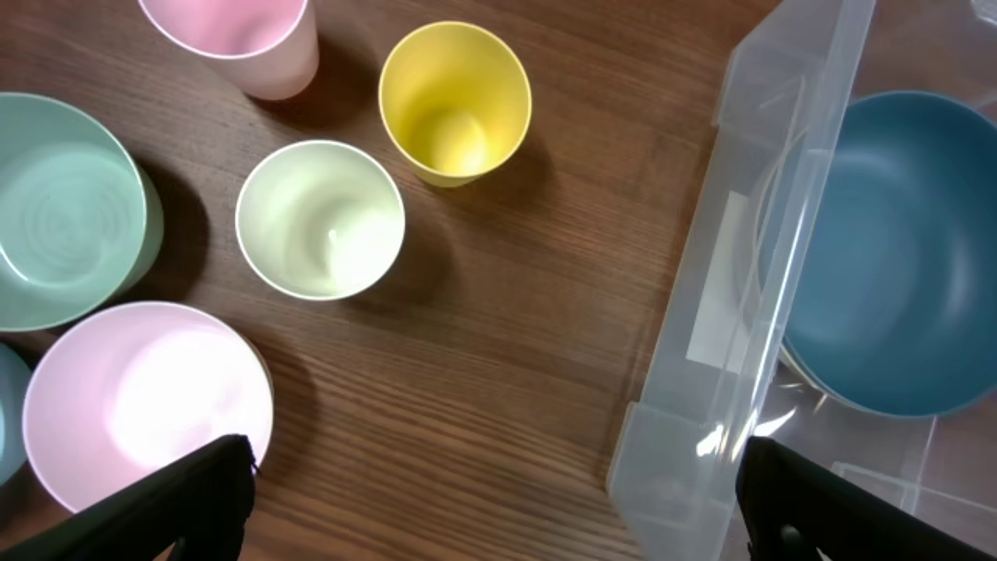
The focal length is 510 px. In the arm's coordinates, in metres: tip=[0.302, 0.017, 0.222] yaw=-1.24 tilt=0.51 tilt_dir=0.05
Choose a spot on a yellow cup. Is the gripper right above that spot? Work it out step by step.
Yellow cup: pixel (455, 98)
Going straight down, the gripper lands at: (442, 344)
Gap right in the image ≈ 0.006 m
Gap up in the image ≈ 0.156 m
Image right, in the arm's axes = (cos(yaw), sin(yaw)) = (cos(-1.24), sin(-1.24)) = (0.325, -0.946)
Image up, in the arm's axes = (-sin(yaw), cos(yaw)) = (0.946, 0.325)
Move = gap right × image right + gap up × image up = 0.006 × (0.325, -0.946) + 0.156 × (0.946, 0.325) = (0.150, 0.045) m
Goal = tip + move = (0.302, 0.017) + (0.150, 0.045) = (0.452, 0.062) m
Distance to move = √(0.150² + 0.045²) = 0.157 m
Lined up (within 0.02 m)? 0.157 ≥ 0.02, so no
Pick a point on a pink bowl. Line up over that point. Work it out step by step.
Pink bowl: pixel (150, 382)
Going straight down, the gripper lands at: (442, 344)
Gap right in the image ≈ -0.176 m
Gap up in the image ≈ -0.022 m
Image right, in the arm's axes = (cos(yaw), sin(yaw)) = (cos(-1.24), sin(-1.24)) = (0.325, -0.946)
Image up, in the arm's axes = (-sin(yaw), cos(yaw)) = (0.946, 0.325)
Move = gap right × image right + gap up × image up = -0.176 × (0.325, -0.946) + (-0.022) × (0.946, 0.325) = (-0.078, 0.159) m
Goal = tip + move = (0.302, 0.017) + (-0.078, 0.159) = (0.224, 0.176) m
Distance to move = √((-0.078)² + 0.159²) = 0.177 m
Already lined up (within 0.02 m)? 0.177 ≥ 0.02, so no
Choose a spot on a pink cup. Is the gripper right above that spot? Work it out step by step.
Pink cup: pixel (251, 38)
Going straight down, the gripper lands at: (442, 344)
Gap right in the image ≈ -0.122 m
Gap up in the image ≈ 0.192 m
Image right, in the arm's axes = (cos(yaw), sin(yaw)) = (cos(-1.24), sin(-1.24)) = (0.325, -0.946)
Image up, in the arm's axes = (-sin(yaw), cos(yaw)) = (0.946, 0.325)
Move = gap right × image right + gap up × image up = -0.122 × (0.325, -0.946) + 0.192 × (0.946, 0.325) = (0.142, 0.178) m
Goal = tip + move = (0.302, 0.017) + (0.142, 0.178) = (0.444, 0.195) m
Distance to move = √(0.142² + 0.178²) = 0.228 m
Lined up (within 0.02 m)? 0.228 ≥ 0.02, so no
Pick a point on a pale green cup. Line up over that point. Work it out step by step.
Pale green cup: pixel (81, 211)
Going straight down, the gripper lands at: (442, 344)
Gap right in the image ≈ -0.216 m
Gap up in the image ≈ 0.080 m
Image right, in the arm's axes = (cos(yaw), sin(yaw)) = (cos(-1.24), sin(-1.24)) = (0.325, -0.946)
Image up, in the arm's axes = (-sin(yaw), cos(yaw)) = (0.946, 0.325)
Move = gap right × image right + gap up × image up = -0.216 × (0.325, -0.946) + 0.080 × (0.946, 0.325) = (0.005, 0.230) m
Goal = tip + move = (0.302, 0.017) + (0.005, 0.230) = (0.307, 0.247) m
Distance to move = √(0.005² + 0.230²) = 0.230 m
Already lined up (within 0.02 m)? 0.230 ≥ 0.02, so no
